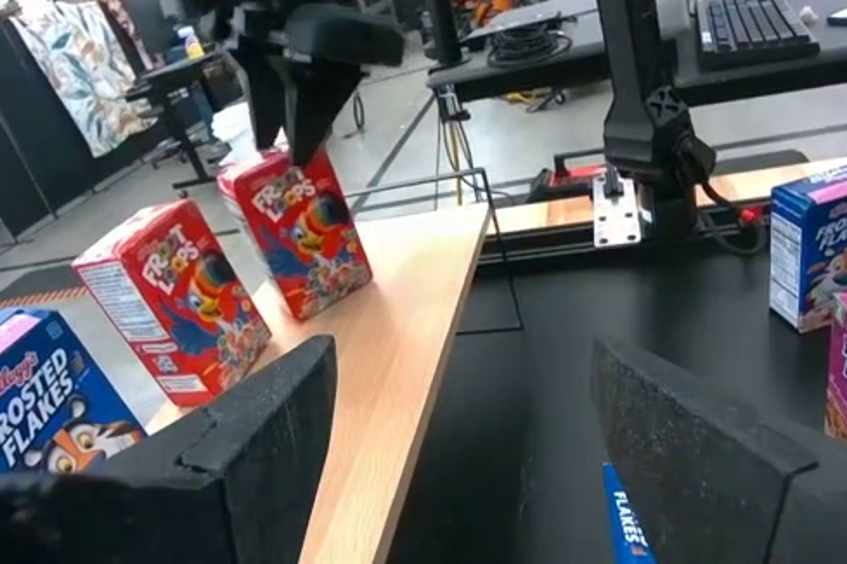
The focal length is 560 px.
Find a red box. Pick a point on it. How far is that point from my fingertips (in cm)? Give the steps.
Where the fingertips would meet: pixel (465, 359), depth ≈ 11.0 cm
Red box: pixel (156, 274), depth ≈ 33.2 cm
Forward = object depth − fingertip depth = 33.2 − 11.0 = 22.2 cm
Right of the fingertips ≈ -16.2 cm
Down from the fingertips ≈ -1.1 cm
Total distance = √(forward² + right² + down²) = √(22.2² + (-16.2)² + (-1.1)²) = 27.5 cm
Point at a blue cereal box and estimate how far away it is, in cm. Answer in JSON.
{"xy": [834, 210], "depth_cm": 41.2}
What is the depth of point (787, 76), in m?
0.84
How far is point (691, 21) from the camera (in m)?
1.05
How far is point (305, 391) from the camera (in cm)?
8.3
